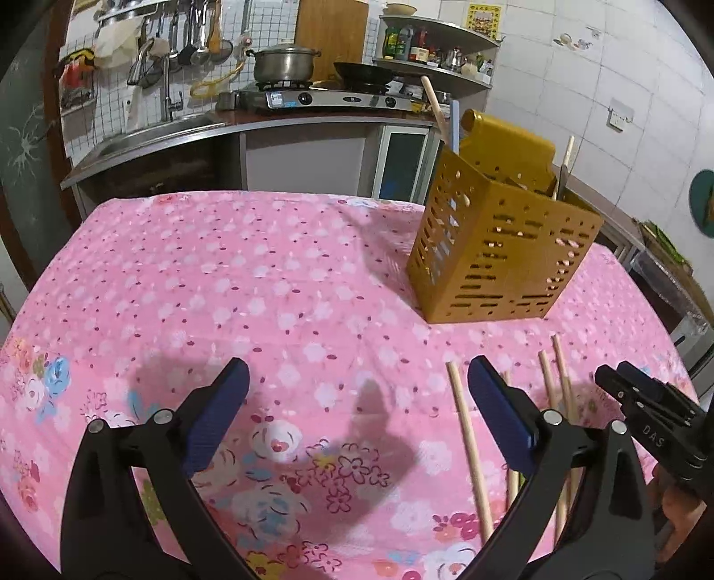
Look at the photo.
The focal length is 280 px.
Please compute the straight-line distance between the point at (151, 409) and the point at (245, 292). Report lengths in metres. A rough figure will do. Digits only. 0.12
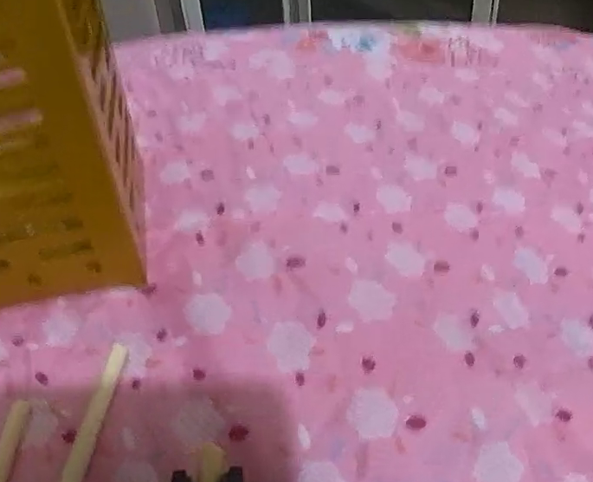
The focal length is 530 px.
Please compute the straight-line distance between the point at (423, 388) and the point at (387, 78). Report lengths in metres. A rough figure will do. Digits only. 0.18
